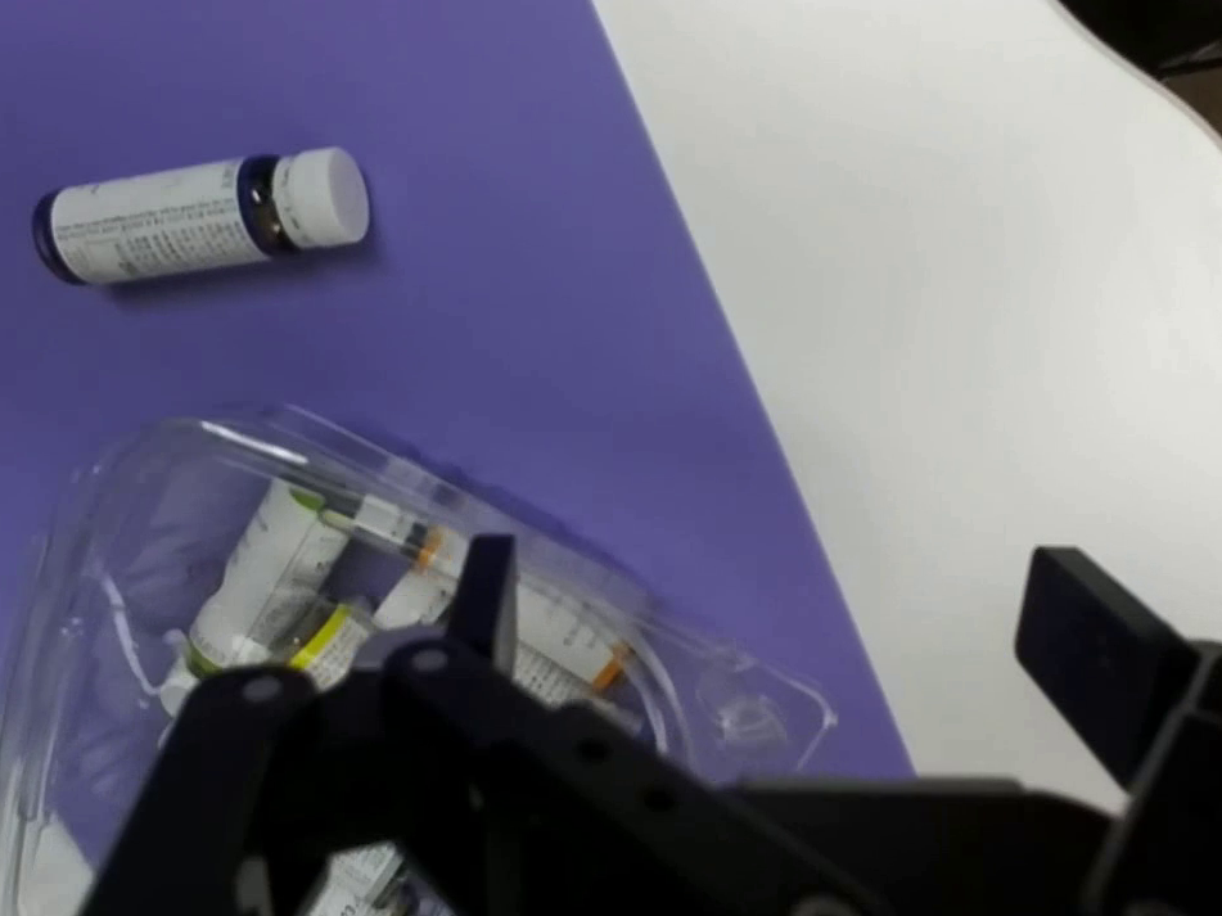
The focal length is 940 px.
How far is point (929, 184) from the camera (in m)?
0.211
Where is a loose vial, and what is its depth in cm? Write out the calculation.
Pixel: (170, 220)
Edge pixels: (37, 248), (368, 189)
Size in pixels = sqrt((368 - 37)^2 + (248 - 189)^2) = 336 px
Real size ≈ 8.2 cm
Distance from the camera = focal length * real size / size in pixels = 940 * 8.2 / 336 = 22.9 cm
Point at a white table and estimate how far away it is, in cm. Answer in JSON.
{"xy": [862, 256], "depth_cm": 21.7}
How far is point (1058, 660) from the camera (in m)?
0.148
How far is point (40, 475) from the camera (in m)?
0.276
